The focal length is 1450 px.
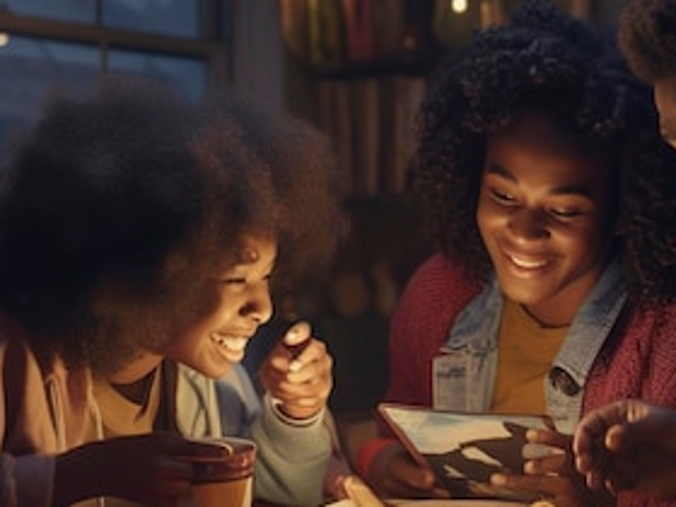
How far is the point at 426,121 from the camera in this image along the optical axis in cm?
244

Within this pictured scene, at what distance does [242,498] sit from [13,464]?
267mm

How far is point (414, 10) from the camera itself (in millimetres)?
4836

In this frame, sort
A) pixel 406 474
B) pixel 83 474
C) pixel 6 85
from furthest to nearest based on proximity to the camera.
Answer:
1. pixel 6 85
2. pixel 406 474
3. pixel 83 474

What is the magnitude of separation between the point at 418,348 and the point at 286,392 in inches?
18.2

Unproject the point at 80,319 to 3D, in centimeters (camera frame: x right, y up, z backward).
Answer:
(-32, -8, -184)

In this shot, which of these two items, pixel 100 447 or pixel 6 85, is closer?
pixel 100 447

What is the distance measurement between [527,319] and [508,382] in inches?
4.3

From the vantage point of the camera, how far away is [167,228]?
1808 millimetres

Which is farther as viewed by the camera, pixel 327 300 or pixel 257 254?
pixel 327 300

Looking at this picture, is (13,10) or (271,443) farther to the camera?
(13,10)

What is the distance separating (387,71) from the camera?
485 centimetres

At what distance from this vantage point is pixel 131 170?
1805 millimetres

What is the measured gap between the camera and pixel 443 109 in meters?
2.38

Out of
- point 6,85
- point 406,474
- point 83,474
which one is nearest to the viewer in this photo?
point 83,474

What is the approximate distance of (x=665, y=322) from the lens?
2.13 m

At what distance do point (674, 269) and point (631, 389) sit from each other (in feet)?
0.63

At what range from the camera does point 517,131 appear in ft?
7.22

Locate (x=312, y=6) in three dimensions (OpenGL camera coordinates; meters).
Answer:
(-0.08, 0.82, -4.87)

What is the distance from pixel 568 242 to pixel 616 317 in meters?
0.15

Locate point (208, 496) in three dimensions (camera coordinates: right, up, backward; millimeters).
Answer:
(-150, -282, -1689)

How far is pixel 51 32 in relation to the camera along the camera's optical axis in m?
4.45

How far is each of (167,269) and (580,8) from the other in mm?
2945
